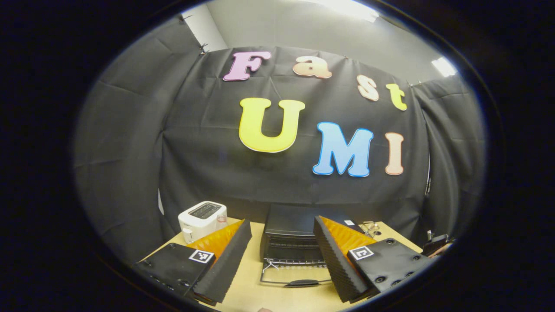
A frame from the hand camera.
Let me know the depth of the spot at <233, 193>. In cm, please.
73.0

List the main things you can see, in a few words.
Colourful letters, dark curtain, table, white device, black appliance, gripper fingers

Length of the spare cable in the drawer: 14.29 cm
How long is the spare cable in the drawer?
The spare cable in the drawer is 14.29 cm long.

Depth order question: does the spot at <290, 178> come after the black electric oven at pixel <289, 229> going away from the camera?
yep

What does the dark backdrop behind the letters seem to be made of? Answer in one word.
Fabric

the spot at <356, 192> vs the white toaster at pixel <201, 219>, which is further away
spot at <356, 192>

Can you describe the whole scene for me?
A two-fingered gripper points at a light wooden table holding a white device and a black appliance with a wire rack at its front. Behind the table hangs a dark cloth with big colourful letters on it. The view is round, with black around the edges.

